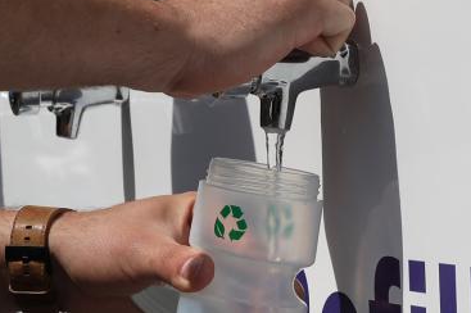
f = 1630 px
**Question:** Tell me how far into the scene the tap spout at (66, 104) sits, measured from the camera. Tell me briefly.
**Answer:** 47.4 inches, roughly.

**Question:** I want to know how far the tap spout at (66, 104) is from the chrome faucet at (295, 84). Tell me briefly.
**Answer:** Roughly 10.8 inches in a straight line.

**Question:** I want to know how far the chrome faucet at (295, 84) is from the camera. Tell me briefly.
**Answer:** Close to 38.7 inches.

**Question:** How far off is the watch at (31, 254) from whoever took this picture? Tell me briefly.
**Answer:** Estimated at 44.2 inches.

**Question:** The bottle rim at (262, 180) is how far from the watch at (31, 254)? Tell me briefly.
**Answer:** About 10.4 inches apart.

